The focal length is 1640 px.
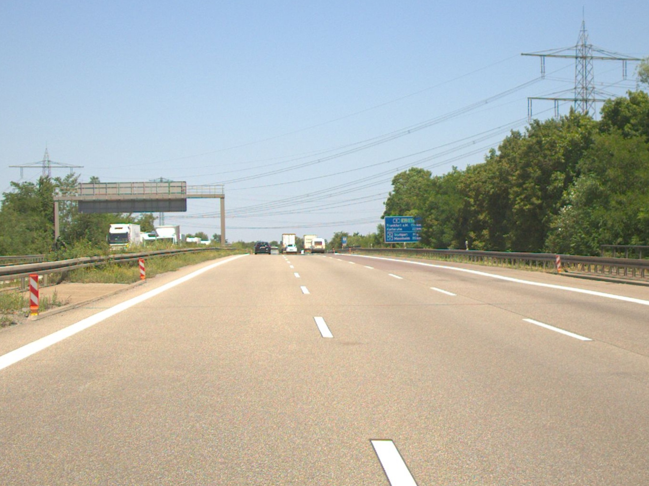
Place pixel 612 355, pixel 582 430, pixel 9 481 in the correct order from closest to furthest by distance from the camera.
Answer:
pixel 9 481, pixel 582 430, pixel 612 355

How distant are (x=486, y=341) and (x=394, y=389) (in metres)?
7.17

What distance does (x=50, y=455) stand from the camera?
11.0 metres

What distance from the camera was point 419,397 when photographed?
15.0 m

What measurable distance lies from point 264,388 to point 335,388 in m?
0.69

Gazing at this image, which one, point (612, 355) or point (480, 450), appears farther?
point (612, 355)

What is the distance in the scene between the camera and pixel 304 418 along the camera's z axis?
1326 cm

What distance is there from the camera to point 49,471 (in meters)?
10.3

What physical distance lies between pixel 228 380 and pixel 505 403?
3.27 metres

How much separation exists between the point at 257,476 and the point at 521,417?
3.97m

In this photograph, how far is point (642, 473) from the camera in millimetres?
10373

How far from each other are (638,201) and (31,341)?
186 feet

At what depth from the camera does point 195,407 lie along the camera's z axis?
46.0ft

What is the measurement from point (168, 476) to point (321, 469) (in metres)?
0.97

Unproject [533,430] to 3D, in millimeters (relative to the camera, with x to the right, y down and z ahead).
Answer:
(1615, 1439, 12642)

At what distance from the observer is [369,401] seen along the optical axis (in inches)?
579

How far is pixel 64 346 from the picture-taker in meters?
21.6

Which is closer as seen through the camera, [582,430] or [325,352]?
[582,430]

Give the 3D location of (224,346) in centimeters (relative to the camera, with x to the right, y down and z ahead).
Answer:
(-132, 135, 2144)

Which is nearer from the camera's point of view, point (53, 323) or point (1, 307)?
point (53, 323)

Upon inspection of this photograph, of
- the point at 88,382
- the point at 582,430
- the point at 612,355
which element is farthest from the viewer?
the point at 612,355

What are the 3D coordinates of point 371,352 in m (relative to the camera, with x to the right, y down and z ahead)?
(0.58, 1.37, 20.49)

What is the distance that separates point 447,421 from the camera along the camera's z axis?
13116 millimetres
